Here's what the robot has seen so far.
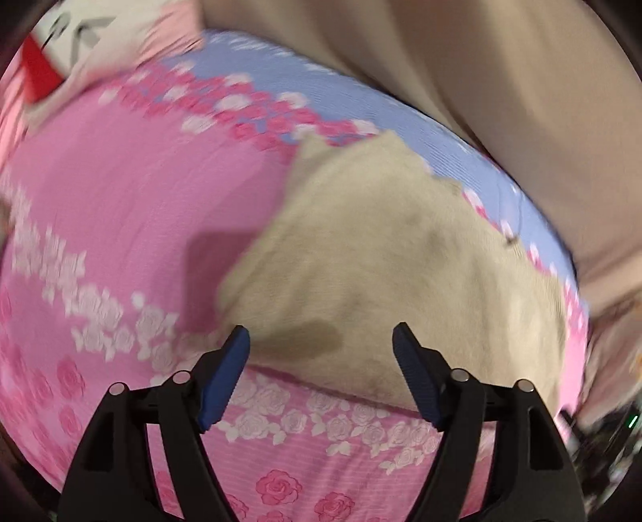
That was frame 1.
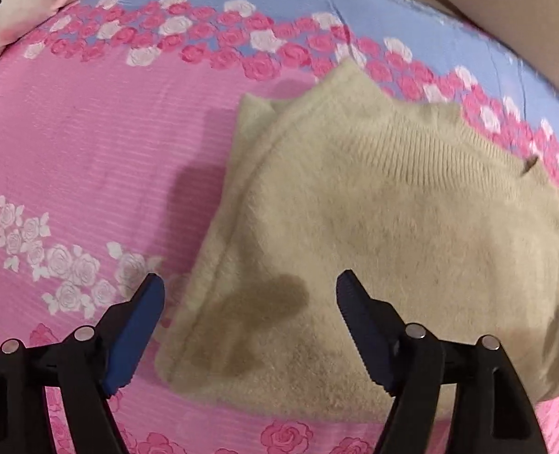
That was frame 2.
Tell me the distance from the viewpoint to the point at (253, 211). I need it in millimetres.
158 mm
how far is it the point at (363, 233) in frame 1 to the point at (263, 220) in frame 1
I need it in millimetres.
84 mm
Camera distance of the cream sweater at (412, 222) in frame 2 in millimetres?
179 mm
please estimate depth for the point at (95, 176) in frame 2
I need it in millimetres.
184 mm
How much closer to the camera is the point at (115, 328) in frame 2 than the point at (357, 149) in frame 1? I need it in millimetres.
155 mm
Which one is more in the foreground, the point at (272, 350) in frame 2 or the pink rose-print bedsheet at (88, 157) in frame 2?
the point at (272, 350) in frame 2
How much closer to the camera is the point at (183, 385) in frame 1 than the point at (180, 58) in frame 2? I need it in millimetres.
152 mm
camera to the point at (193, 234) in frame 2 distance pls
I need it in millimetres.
185 mm
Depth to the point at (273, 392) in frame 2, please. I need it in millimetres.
139 mm
